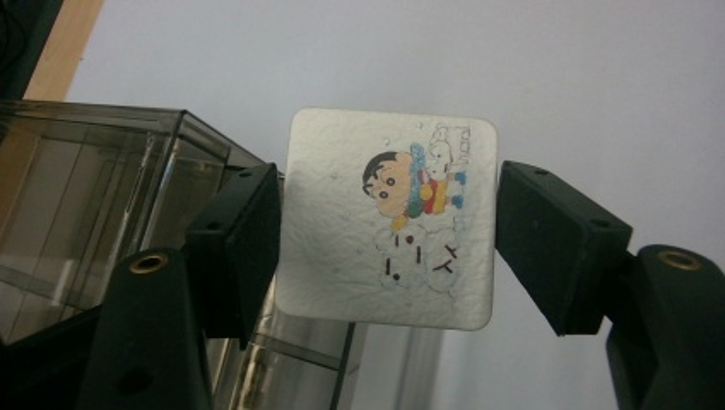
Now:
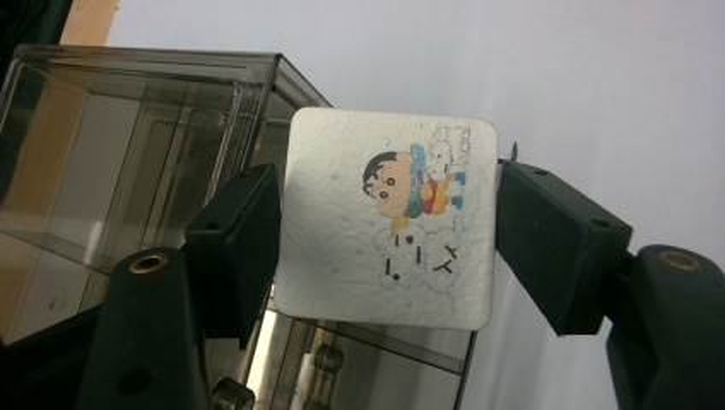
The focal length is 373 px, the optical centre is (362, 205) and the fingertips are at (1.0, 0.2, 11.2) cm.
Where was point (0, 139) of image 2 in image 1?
out of view
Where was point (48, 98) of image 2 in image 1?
[9, 142]
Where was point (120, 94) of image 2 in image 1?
[67, 139]
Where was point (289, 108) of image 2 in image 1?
[197, 150]
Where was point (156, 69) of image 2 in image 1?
[89, 119]
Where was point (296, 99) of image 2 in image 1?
[204, 143]
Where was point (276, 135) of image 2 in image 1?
[187, 173]
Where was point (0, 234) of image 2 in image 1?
out of view
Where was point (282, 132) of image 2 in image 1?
[192, 168]
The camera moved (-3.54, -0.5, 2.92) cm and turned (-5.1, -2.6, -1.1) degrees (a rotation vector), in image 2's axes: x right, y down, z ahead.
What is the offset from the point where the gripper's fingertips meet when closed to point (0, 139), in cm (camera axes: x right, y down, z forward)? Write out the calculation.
In image 1: out of view, so can't triangulate
Estimated depth ≈ 15.0 cm
Right of the camera = (x - centre x) · depth / focal length = (0 - 362) · 15.0 / 373 = -14.6 cm
Down from the camera = (y - centre y) · depth / focal length = (139 - 205) · 15.0 / 373 = -2.7 cm
Offset = (right, down, depth) - fingertips = (-14.6, -2.7, 15.0) - (1.0, 0.2, 11.2) = (-15.6, -2.9, 3.8) cm
Is that point where the fingertips would close? no
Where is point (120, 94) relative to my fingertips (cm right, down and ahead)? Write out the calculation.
In image 1: (67, 139)
Lens distortion: small, but the shift is too small to rely on once the turn is undone
Estimated depth ≈ 16.0 cm
Right of the camera = (x - centre x) · depth / focal length = (120 - 362) · 16.0 / 373 = -10.4 cm
Down from the camera = (y - centre y) · depth / focal length = (94 - 205) · 16.0 / 373 = -4.8 cm
Offset = (right, down, depth) - fingertips = (-10.4, -4.8, 16.0) - (1.0, 0.2, 11.2) = (-11.4, -5.0, 4.8) cm
Is that point where the fingertips would close? no
